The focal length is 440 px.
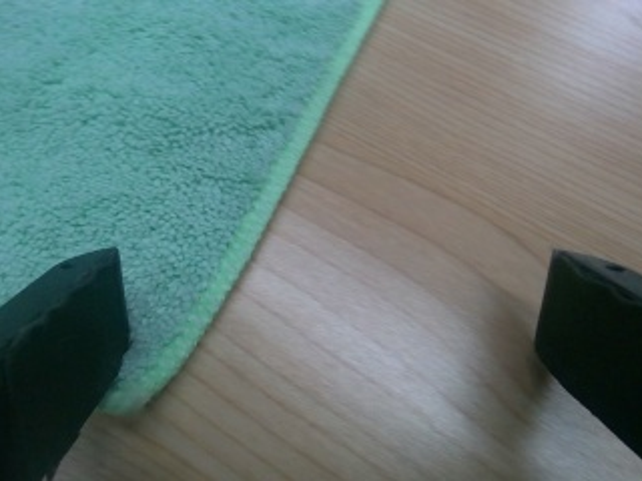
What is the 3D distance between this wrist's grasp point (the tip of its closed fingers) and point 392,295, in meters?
0.02

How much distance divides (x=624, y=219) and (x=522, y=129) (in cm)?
3.6

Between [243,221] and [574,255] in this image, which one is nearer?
[574,255]

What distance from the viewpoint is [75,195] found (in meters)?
0.10

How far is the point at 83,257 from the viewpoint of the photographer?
7.8cm

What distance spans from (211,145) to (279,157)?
0.063 feet

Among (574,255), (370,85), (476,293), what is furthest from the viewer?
(370,85)

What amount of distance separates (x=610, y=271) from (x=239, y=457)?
7.8 cm

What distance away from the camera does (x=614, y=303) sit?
72 mm

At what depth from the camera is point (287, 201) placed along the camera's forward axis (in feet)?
0.37

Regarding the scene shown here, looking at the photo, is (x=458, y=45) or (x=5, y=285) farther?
(x=458, y=45)

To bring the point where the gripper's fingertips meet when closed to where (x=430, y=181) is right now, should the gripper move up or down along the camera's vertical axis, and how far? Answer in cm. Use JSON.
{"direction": "up", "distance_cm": 2.5}

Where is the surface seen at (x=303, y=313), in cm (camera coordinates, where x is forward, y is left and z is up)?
(10.2, 0.4, -1.7)

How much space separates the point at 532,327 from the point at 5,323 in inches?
4.16

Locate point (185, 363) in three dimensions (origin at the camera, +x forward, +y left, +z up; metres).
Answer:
(0.096, 0.030, -0.028)

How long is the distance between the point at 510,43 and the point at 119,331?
143 millimetres

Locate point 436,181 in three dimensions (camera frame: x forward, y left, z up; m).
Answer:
(0.120, -0.031, 0.016)

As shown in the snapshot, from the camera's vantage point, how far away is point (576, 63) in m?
0.14

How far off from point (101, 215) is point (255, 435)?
0.06 m

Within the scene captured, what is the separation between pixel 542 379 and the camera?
0.331 ft

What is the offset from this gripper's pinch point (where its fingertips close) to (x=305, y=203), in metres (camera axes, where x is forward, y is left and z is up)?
(0.001, 0.005, 0.018)

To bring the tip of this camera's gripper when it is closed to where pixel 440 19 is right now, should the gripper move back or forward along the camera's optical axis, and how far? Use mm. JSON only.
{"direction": "forward", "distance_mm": 33}

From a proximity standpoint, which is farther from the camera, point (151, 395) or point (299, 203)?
point (299, 203)

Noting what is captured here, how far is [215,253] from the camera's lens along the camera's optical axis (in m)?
0.11

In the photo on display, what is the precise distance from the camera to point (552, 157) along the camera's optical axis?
126 millimetres

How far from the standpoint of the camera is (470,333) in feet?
0.34

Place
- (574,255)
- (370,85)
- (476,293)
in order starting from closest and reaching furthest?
(574,255), (476,293), (370,85)
